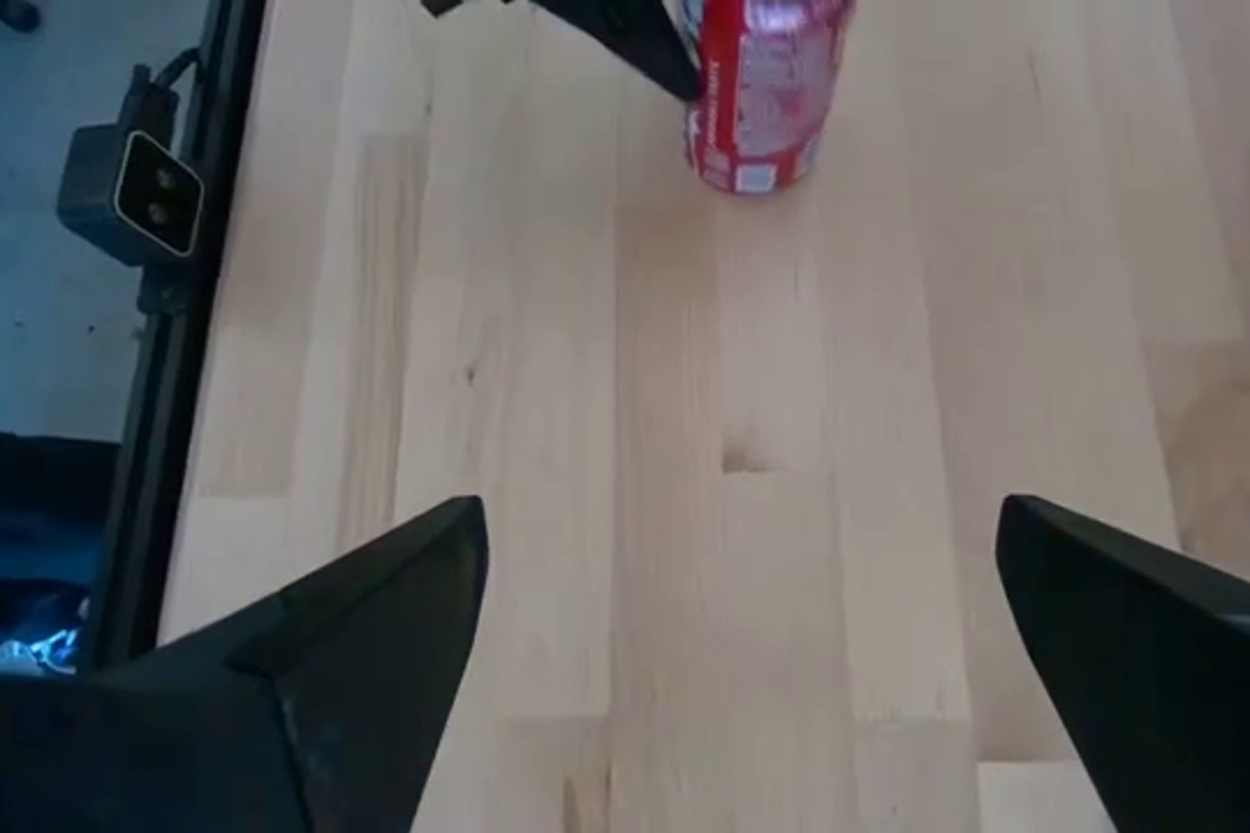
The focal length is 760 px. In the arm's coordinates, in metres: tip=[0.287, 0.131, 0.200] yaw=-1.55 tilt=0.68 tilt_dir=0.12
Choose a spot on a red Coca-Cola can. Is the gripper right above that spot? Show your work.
Red Coca-Cola can: pixel (765, 45)
Where the gripper would land: (740, 623)
Gap right in the picture ≈ 0.012 m
Gap up in the picture ≈ 0.192 m
Picture right, in the arm's axes = (cos(yaw), sin(yaw)) = (cos(-1.55), sin(-1.55)) = (0.021, -1.000)
Picture up, in the arm's axes = (-sin(yaw), cos(yaw)) = (1.000, 0.021)
Move = gap right × picture right + gap up × picture up = 0.012 × (0.021, -1.000) + 0.192 × (1.000, 0.021) = (0.192, -0.008) m
Goal = tip + move = (0.287, 0.131) + (0.192, -0.008) = (0.479, 0.123) m
Length of the move = √(0.192² + (-0.008)²) = 0.192 m
Lined up (within 0.02 m)? 0.192 ≥ 0.02, so no
